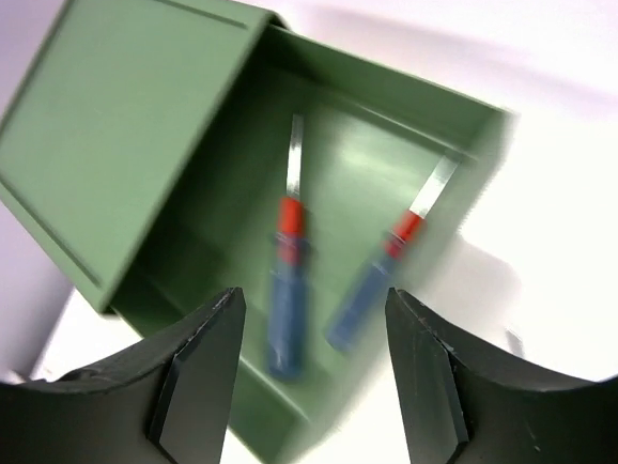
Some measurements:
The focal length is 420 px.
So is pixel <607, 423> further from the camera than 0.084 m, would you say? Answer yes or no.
No
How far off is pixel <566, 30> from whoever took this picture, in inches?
Around 14.4 in
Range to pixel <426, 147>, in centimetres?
Around 24.3 cm
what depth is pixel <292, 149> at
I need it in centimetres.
Around 28.0 cm
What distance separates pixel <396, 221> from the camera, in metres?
Around 0.241 m
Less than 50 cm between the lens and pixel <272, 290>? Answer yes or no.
Yes
